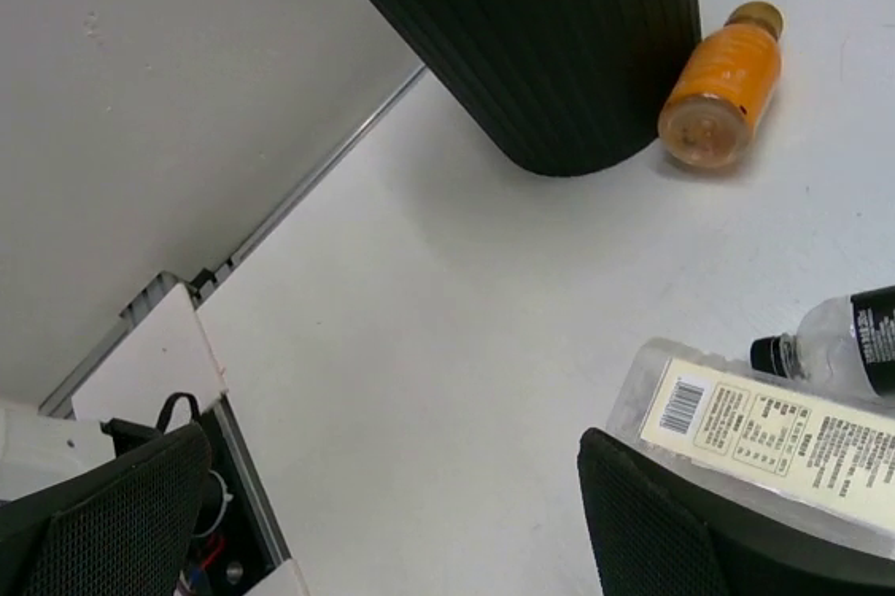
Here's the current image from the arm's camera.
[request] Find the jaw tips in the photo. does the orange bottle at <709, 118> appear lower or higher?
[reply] higher
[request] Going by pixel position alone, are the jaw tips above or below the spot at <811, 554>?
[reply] above
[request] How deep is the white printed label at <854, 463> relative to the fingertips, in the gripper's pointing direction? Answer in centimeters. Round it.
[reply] around 7 centimeters
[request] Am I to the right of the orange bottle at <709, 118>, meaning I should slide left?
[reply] no
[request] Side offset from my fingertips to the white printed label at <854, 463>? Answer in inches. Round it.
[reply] right: 8 inches
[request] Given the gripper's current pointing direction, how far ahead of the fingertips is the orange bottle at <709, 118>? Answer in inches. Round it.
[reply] around 12 inches
